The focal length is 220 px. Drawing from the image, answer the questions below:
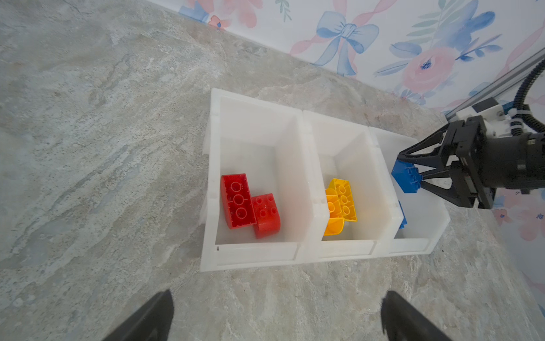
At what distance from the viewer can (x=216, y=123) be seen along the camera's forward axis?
0.766 ft

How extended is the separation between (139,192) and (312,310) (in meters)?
0.246

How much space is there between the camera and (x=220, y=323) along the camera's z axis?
0.227 meters

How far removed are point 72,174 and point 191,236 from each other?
0.137 m

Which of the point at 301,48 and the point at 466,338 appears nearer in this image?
the point at 466,338

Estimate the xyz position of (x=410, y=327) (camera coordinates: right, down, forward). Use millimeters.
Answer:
(47, 50, 72)

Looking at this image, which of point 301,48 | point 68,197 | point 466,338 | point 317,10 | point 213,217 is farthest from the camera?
point 301,48

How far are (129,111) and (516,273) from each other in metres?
0.818

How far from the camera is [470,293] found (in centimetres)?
39.4

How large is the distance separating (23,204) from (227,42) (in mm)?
365

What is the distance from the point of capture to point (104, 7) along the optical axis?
34.6 cm

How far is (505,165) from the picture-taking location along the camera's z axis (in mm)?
241

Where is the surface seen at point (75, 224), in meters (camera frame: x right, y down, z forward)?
(-0.193, 0.050, 0.218)

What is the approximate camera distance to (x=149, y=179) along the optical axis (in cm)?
26.2

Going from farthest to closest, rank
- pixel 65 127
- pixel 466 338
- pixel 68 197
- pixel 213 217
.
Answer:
pixel 466 338 > pixel 65 127 > pixel 68 197 > pixel 213 217

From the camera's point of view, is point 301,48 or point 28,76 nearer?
point 28,76

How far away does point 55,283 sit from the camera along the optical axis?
194mm

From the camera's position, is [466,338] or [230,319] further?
[466,338]

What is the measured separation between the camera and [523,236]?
550 mm

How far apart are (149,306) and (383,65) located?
65.4 cm

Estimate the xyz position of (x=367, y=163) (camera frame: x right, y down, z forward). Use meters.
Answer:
(0.140, -0.009, 0.319)

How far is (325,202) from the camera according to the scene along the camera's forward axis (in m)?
0.249

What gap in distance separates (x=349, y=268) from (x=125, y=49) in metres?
0.443
